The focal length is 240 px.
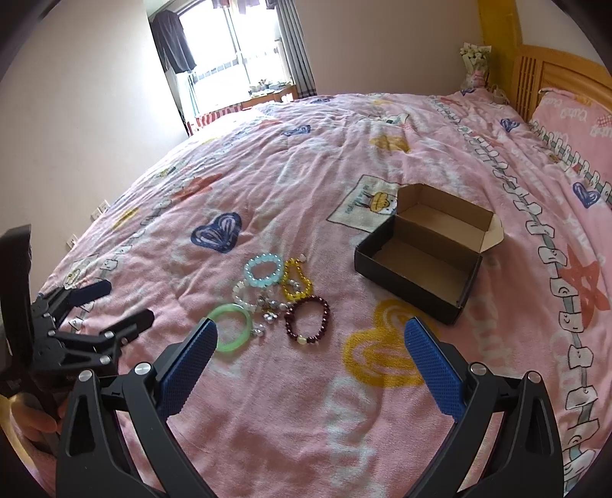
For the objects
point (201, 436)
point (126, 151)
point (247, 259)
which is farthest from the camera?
point (126, 151)

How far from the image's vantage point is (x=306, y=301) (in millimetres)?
310

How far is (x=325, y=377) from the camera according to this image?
231 millimetres

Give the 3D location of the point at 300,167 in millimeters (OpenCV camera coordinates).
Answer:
(-18, -213, 564)

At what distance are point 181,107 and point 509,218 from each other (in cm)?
339.3

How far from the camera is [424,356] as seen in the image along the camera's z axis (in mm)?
90

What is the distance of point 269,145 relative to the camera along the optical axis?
73.2 centimetres

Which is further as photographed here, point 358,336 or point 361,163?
point 361,163

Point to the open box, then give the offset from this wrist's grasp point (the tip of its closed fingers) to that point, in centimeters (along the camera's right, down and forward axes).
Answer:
(425,253), offset (17.2, -3.6, 19.0)

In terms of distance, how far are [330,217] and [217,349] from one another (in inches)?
10.88

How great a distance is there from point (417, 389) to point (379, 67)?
2001 millimetres

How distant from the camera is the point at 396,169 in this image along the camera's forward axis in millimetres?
492

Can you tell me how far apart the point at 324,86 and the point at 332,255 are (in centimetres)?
194.1

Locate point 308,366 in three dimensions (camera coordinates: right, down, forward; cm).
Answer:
(0.1, 12.8, 24.3)

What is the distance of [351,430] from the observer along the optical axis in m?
0.184

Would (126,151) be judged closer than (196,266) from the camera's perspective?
No

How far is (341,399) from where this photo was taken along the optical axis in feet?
0.689

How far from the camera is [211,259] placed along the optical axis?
1.302ft
